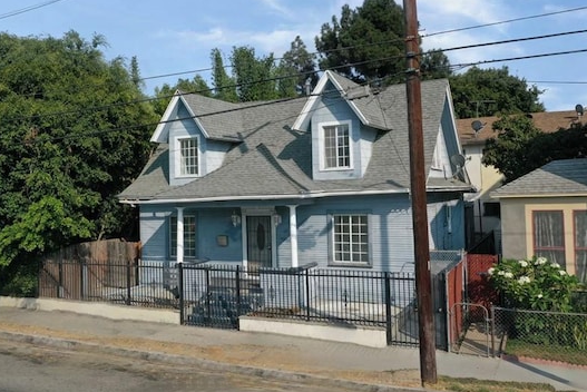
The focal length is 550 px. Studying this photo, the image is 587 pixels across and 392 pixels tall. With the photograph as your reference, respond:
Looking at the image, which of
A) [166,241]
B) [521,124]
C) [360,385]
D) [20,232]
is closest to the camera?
[360,385]

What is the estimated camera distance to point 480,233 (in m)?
29.9

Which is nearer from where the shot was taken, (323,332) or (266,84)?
(323,332)

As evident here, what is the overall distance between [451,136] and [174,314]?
39.2ft

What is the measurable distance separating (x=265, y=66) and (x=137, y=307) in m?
33.7

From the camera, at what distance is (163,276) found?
53.6 ft

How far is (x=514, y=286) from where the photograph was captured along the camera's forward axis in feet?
40.2

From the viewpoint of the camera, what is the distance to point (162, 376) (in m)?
10.7

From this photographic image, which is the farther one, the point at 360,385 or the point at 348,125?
the point at 348,125

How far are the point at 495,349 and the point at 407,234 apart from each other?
4135mm

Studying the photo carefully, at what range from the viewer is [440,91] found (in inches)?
714

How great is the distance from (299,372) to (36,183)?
10.3 m

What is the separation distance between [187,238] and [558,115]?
2697cm

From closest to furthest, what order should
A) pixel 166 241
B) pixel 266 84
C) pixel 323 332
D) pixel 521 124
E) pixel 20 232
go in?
pixel 323 332 → pixel 20 232 → pixel 166 241 → pixel 521 124 → pixel 266 84

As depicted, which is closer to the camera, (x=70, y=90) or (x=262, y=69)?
(x=70, y=90)

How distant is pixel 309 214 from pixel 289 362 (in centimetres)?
588

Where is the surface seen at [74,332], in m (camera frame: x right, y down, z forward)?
(-5.66, 3.52, 14.21)

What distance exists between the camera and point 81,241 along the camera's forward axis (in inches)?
781

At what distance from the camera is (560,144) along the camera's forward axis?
70.5 feet

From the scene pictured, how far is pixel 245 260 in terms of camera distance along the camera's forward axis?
17.2m

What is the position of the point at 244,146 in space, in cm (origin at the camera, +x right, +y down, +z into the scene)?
(-173, -175, 1946)

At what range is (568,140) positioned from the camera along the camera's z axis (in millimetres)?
21498

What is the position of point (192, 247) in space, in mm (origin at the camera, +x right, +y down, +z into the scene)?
(-3376, 1722, 18378)
